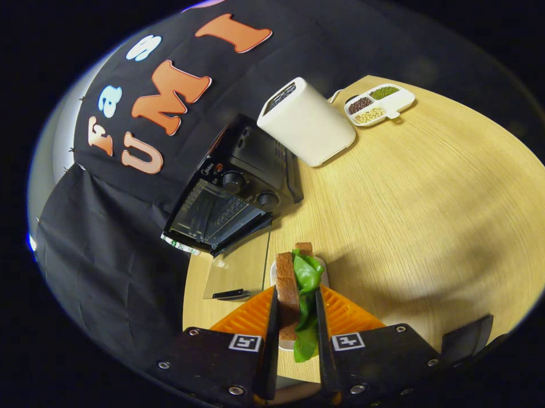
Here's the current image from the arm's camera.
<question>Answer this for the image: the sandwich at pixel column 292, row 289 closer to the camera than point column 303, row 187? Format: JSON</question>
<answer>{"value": true}</answer>
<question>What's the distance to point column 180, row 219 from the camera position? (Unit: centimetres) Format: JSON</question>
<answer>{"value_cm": 41.8}</answer>
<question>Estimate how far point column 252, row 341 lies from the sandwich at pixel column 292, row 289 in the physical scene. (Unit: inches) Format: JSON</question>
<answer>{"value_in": 2.4}</answer>
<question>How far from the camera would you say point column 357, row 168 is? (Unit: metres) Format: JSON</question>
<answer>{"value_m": 0.267}</answer>
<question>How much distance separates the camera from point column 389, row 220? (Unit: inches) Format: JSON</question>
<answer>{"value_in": 7.7}</answer>
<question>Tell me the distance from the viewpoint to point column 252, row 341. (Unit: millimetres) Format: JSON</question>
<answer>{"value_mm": 62}</answer>
